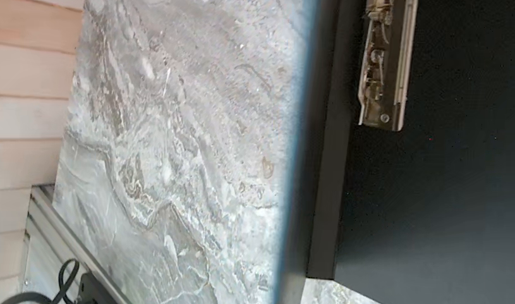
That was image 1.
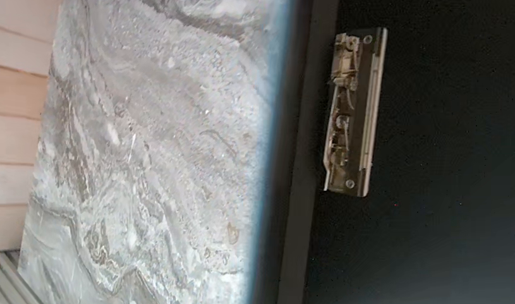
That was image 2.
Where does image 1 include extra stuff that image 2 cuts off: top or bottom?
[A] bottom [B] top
[A]
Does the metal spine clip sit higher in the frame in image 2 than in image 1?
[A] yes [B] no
[B]
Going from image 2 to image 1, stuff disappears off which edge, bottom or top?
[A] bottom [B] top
[B]
